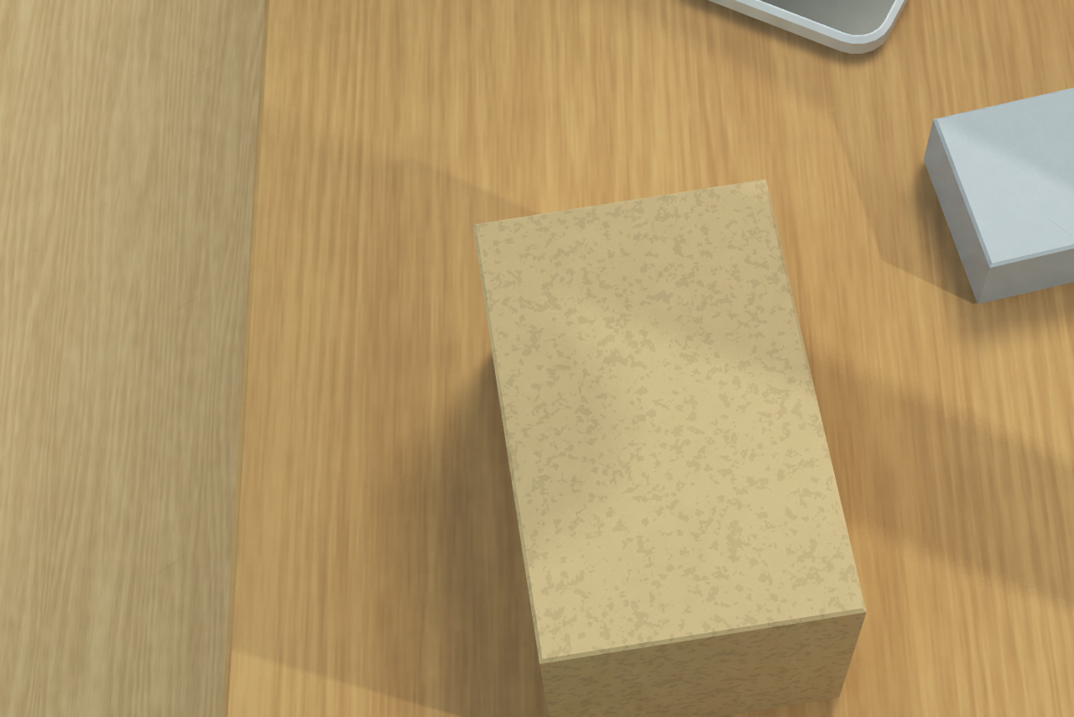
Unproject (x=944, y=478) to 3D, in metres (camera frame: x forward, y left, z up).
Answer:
(0.501, -0.106, -0.031)

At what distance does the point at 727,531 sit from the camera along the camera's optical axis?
1.395 ft

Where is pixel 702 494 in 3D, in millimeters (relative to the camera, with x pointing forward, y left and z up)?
(429, -37, -30)

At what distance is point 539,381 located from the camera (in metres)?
0.44

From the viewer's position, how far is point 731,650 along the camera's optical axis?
0.43 meters

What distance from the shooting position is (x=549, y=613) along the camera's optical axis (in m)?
0.42

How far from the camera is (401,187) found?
1.800 ft

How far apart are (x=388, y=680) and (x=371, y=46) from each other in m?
0.19

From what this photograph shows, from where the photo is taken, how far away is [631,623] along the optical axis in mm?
417

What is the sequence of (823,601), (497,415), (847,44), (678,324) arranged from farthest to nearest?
(847,44)
(497,415)
(678,324)
(823,601)

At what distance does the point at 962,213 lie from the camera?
516 millimetres

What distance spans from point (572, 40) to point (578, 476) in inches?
7.11

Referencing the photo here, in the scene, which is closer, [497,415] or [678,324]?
[678,324]

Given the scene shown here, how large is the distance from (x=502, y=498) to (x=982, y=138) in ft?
0.53

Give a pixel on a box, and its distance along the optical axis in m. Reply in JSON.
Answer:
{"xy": [668, 458], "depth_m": 0.434}

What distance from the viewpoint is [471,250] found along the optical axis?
1.767 feet

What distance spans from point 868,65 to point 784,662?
197 mm

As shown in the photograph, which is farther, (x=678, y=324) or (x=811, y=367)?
(x=811, y=367)
